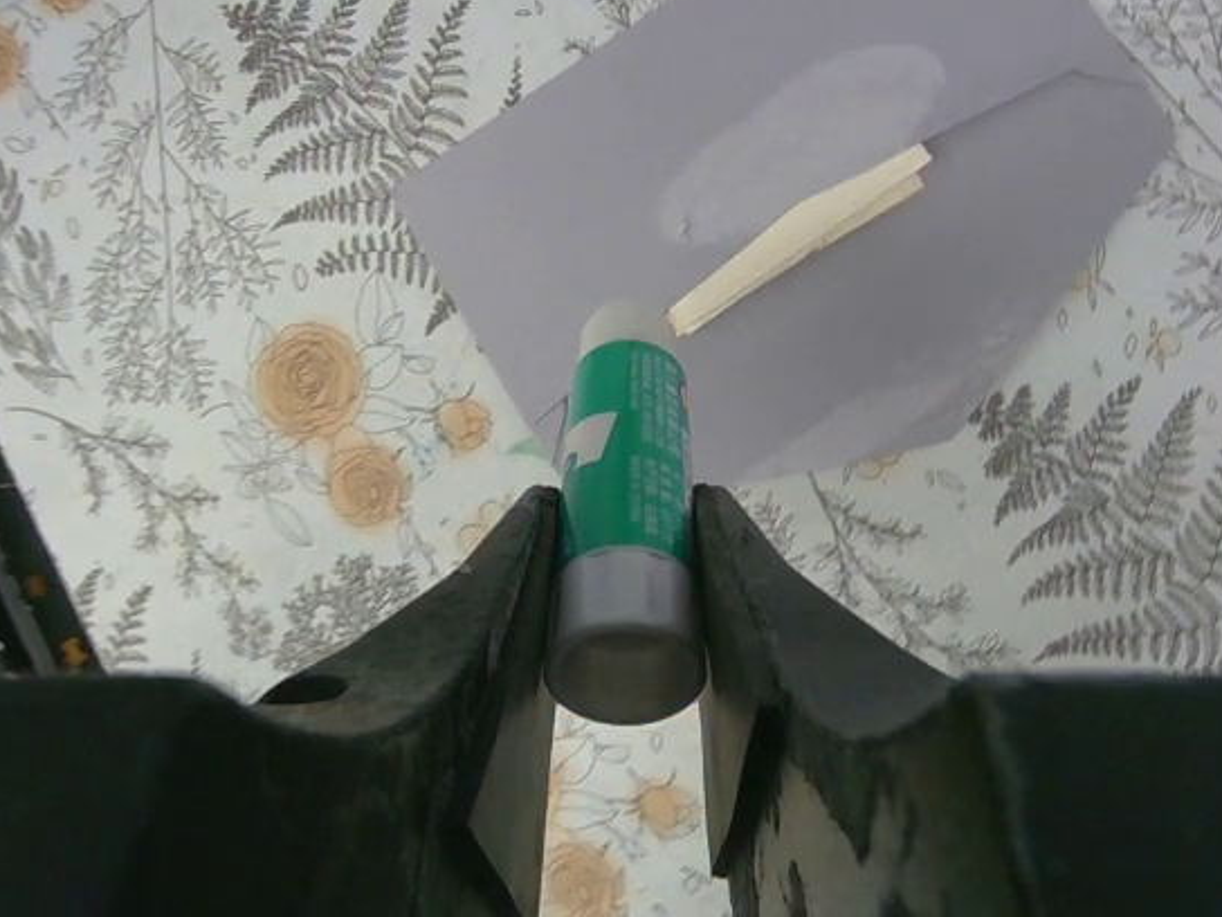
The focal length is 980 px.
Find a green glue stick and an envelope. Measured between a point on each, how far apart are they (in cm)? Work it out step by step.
Green glue stick: pixel (625, 668), depth ≈ 11.4 cm
Envelope: pixel (897, 30), depth ≈ 31.1 cm
Difference across the image ≈ 17.1 cm
Depth difference = 31.1 - 11.4 = 19.7 cm
Distance = sqrt(difference across the image^2 + depth difference^2) = sqrt(17.1^2 + 19.7^2) = 26.1 cm
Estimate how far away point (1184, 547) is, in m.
0.292
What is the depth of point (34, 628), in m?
0.351
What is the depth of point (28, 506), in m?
0.351
